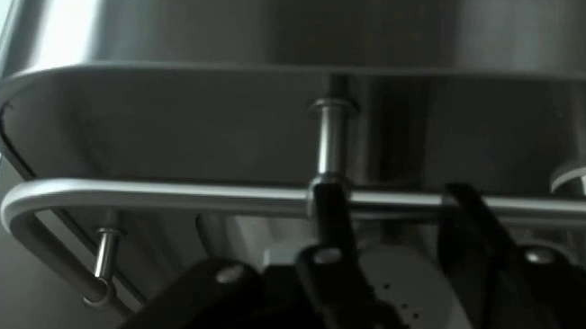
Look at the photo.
From where the camera stands, is the spot at pixel (x=488, y=68) or the spot at pixel (x=120, y=129) closer?
The nearer to the camera, of the spot at pixel (x=488, y=68) and the spot at pixel (x=120, y=129), is the spot at pixel (x=488, y=68).
How far is the spot at pixel (x=200, y=283) from me, looking through this camera in mm?
From the viewpoint of this photo, the spot at pixel (x=200, y=283) is 116 mm away.
How much is the distance from the spot at pixel (x=488, y=68) to the spot at pixel (x=120, y=129) in mm?
Taking depth into account, the spot at pixel (x=488, y=68) and the spot at pixel (x=120, y=129) are 116 mm apart.
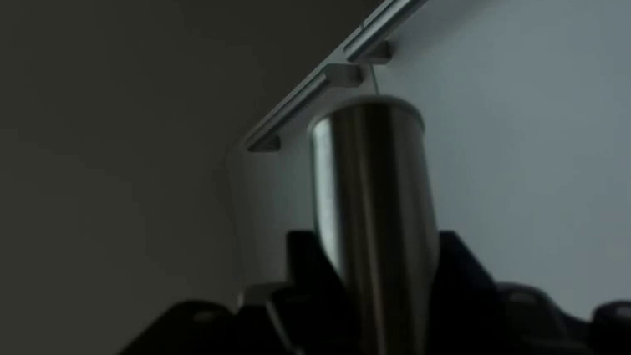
From where the camera stands, is the silver salt shaker at (x=377, y=194) or the spot at pixel (x=491, y=32) closer?
The nearer to the camera, of the silver salt shaker at (x=377, y=194) and the spot at pixel (x=491, y=32), is the silver salt shaker at (x=377, y=194).
How far is the spot at pixel (x=531, y=224) from me, looking through this camera in mm?
From the viewpoint of this photo, the spot at pixel (x=531, y=224) is 382 mm away.
How much is the distance from the spot at pixel (x=531, y=224) to the silver salt shaker at (x=377, y=194) in mm?
Taking depth into account, the spot at pixel (x=531, y=224) and the silver salt shaker at (x=377, y=194) are 266 mm apart.
